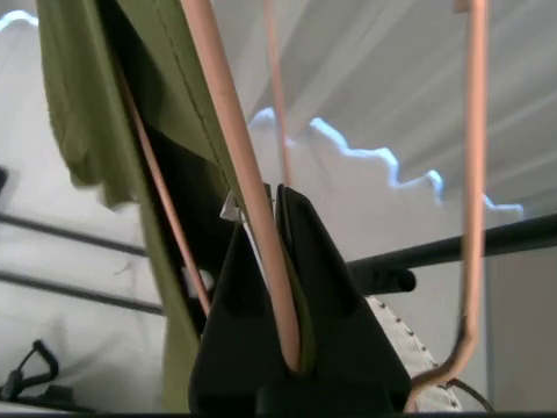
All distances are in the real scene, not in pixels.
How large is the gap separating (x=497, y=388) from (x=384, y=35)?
1.142 metres

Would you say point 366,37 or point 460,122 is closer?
point 366,37

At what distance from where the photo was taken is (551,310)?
120.2 cm

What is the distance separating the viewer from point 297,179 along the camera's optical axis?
1244mm

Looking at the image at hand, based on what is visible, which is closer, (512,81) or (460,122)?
(512,81)

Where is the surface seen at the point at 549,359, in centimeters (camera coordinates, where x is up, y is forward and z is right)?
(-43.9, 116.7, 78.7)

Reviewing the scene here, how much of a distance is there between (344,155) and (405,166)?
0.692 ft

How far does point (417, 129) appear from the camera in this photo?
1194 mm

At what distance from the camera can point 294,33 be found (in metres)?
0.862

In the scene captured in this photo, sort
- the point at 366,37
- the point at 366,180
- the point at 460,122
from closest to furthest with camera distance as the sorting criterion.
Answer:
the point at 366,37
the point at 460,122
the point at 366,180

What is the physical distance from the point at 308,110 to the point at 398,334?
2.174 feet

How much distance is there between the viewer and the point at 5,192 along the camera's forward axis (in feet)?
3.063

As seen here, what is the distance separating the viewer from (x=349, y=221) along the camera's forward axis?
4.165ft

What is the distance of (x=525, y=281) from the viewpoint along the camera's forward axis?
1.293 m

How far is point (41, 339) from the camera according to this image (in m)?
0.885

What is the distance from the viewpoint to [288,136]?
1.266 meters

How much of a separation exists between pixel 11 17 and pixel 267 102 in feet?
2.638

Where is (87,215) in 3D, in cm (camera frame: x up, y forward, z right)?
(-1.7, 99.3, -52.6)

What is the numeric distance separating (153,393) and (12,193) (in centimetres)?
64.9

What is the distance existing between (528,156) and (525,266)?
15.86 inches

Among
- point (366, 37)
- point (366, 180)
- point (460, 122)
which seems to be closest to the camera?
point (366, 37)

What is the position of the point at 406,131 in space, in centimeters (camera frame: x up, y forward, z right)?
(24.1, 121.2, 39.6)
